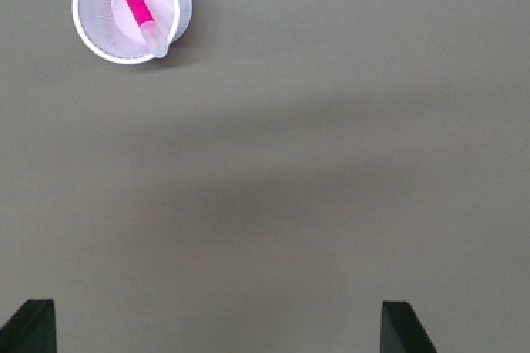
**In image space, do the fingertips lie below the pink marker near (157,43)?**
yes

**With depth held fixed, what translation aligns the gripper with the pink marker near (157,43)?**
70 millimetres left; 88 millimetres up

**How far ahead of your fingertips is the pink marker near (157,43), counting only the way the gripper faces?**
294 millimetres

